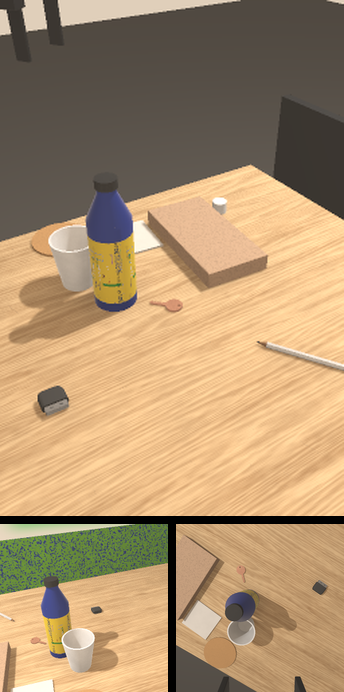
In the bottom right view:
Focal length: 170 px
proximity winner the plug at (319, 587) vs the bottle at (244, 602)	The bottle.
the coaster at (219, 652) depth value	50.5 cm.
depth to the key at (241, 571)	46.3 cm.
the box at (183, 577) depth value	45.2 cm.
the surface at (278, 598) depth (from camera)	47.1 cm.
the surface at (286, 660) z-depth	50.0 cm.
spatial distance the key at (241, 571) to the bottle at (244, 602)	17.2 cm.
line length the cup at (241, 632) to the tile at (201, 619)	12.4 cm.
